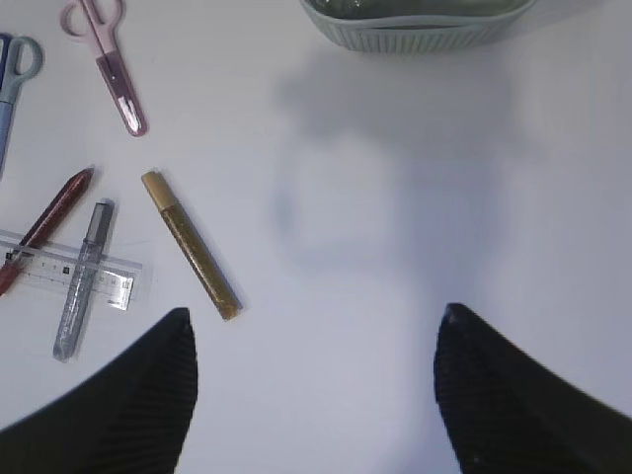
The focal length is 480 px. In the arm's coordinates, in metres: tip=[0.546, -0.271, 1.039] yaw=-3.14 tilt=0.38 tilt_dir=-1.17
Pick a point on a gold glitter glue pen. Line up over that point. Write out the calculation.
Gold glitter glue pen: pixel (200, 259)
Where the gripper would land: (356, 225)
Error right in the image ≈ -0.118 m
Error up in the image ≈ -0.027 m
Image right, in the arm's axes = (cos(yaw), sin(yaw)) = (cos(-3.14), sin(-3.14)) = (-1.000, -0.002)
Image up, in the arm's axes = (-sin(yaw), cos(yaw)) = (0.002, -1.000)
Move = error right × image right + error up × image up = -0.118 × (-1.000, -0.002) + (-0.027) × (0.002, -1.000) = (0.118, 0.027) m
Target = tip + move = (0.546, -0.271) + (0.118, 0.027) = (0.664, -0.244) m
Length of the move = √(0.118² + 0.027²) = 0.121 m
Lined up already (within 0.02 m)? 0.121 ≥ 0.02, so no
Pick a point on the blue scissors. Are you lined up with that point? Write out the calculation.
Blue scissors: pixel (12, 79)
Where the gripper would land: (356, 225)
Error right in the image ≈ -0.281 m
Error up in the image ≈ 0.115 m
Image right, in the arm's axes = (cos(yaw), sin(yaw)) = (cos(-3.14), sin(-3.14)) = (-1.000, -0.002)
Image up, in the arm's axes = (-sin(yaw), cos(yaw)) = (0.002, -1.000)
Move = error right × image right + error up × image up = -0.281 × (-1.000, -0.002) + 0.115 × (0.002, -1.000) = (0.281, -0.114) m
Target = tip + move = (0.546, -0.271) + (0.281, -0.114) = (0.827, -0.385) m
Length of the move = √(0.281² + (-0.114)²) = 0.303 m
Lined up (within 0.02 m)? 0.303 ≥ 0.02, so no
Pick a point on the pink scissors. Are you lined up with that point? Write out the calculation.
Pink scissors: pixel (100, 37)
Where the gripper would land: (356, 225)
Error right in the image ≈ -0.205 m
Error up in the image ≈ 0.147 m
Image right, in the arm's axes = (cos(yaw), sin(yaw)) = (cos(-3.14), sin(-3.14)) = (-1.000, -0.002)
Image up, in the arm's axes = (-sin(yaw), cos(yaw)) = (0.002, -1.000)
Move = error right × image right + error up × image up = -0.205 × (-1.000, -0.002) + 0.147 × (0.002, -1.000) = (0.205, -0.147) m
Target = tip + move = (0.546, -0.271) + (0.205, -0.147) = (0.751, -0.418) m
Length of the move = √(0.205² + (-0.147)²) = 0.252 m
Lined up (within 0.02 m)? 0.252 ≥ 0.02, so no
